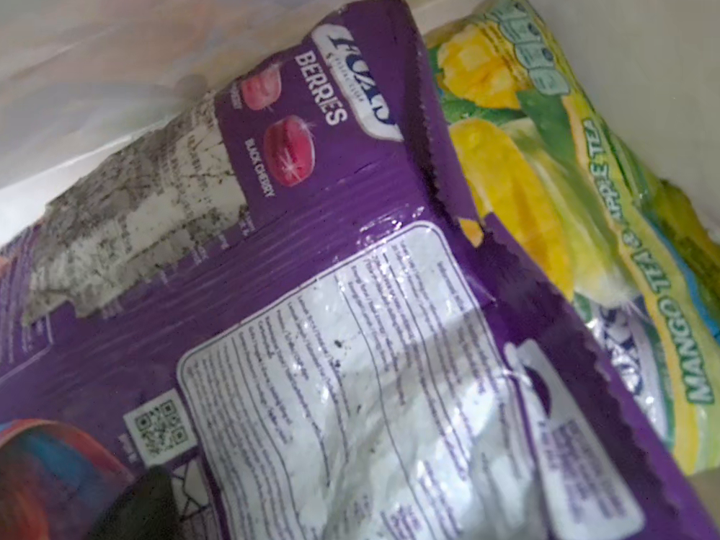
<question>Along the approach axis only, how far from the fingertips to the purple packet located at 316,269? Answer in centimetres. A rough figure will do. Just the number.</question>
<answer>2</answer>
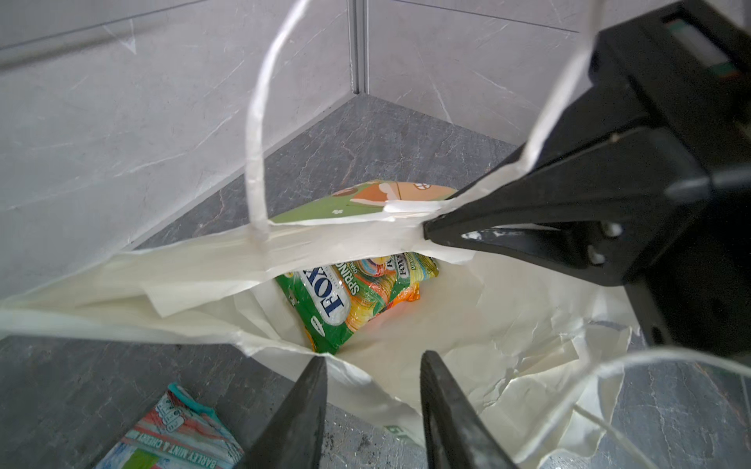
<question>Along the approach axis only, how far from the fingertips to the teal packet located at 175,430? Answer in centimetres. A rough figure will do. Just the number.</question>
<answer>7</answer>
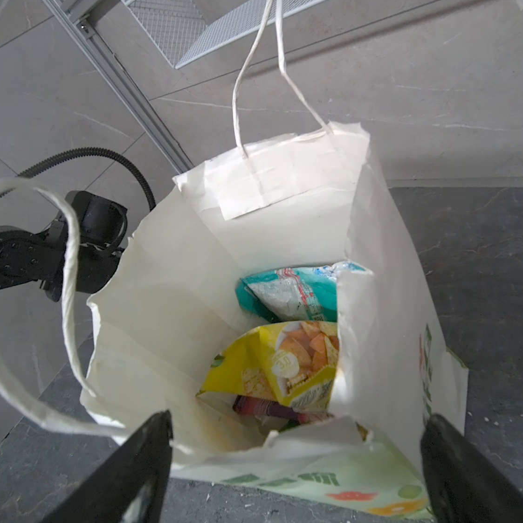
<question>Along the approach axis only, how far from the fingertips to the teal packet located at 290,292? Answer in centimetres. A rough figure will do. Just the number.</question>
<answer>19</answer>
